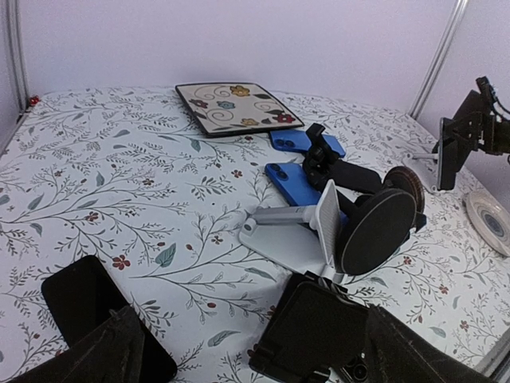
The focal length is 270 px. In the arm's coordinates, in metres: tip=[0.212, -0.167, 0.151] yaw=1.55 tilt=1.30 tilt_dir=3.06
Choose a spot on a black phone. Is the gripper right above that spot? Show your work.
Black phone: at (80, 294)
Going straight down, the gripper lands at: (215, 377)
Gap right in the picture: about -0.133 m
Gap up in the picture: about 0.052 m
Picture right, in the arm's axes = (cos(yaw), sin(yaw)) = (cos(1.55), sin(1.55)) = (0.021, 1.000)
Picture up, in the arm's axes = (-sin(yaw), cos(yaw)) = (-1.000, 0.021)
Move = gap right * picture right + gap up * picture up = -0.133 * (0.021, 1.000) + 0.052 * (-1.000, 0.021) = (-0.055, -0.132) m
Target = tip + move = (0.212, -0.167) + (-0.055, -0.132) = (0.157, -0.299) m
Length of the move = sqrt((-0.055)^2 + (-0.132)^2) = 0.143 m
Lined up (within 0.02 m)? 0.143 >= 0.02, so no
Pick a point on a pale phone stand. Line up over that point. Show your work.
Pale phone stand: at (273, 233)
Going straight down, the gripper lands at: (215, 377)
Gap right in the picture: about 0.057 m
Gap up in the picture: about 0.166 m
Picture right, in the arm's axes = (cos(yaw), sin(yaw)) = (cos(1.55), sin(1.55)) = (0.021, 1.000)
Picture up, in the arm's axes = (-sin(yaw), cos(yaw)) = (-1.000, 0.021)
Move = gap right * picture right + gap up * picture up = 0.057 * (0.021, 1.000) + 0.166 * (-1.000, 0.021) = (-0.165, 0.060) m
Target = tip + move = (0.212, -0.167) + (-0.165, 0.060) = (0.047, -0.107) m
Length of the move = sqrt((-0.165)^2 + 0.060^2) = 0.176 m
Lined up to begin with (within 0.02 m)? 0.176 >= 0.02, so no
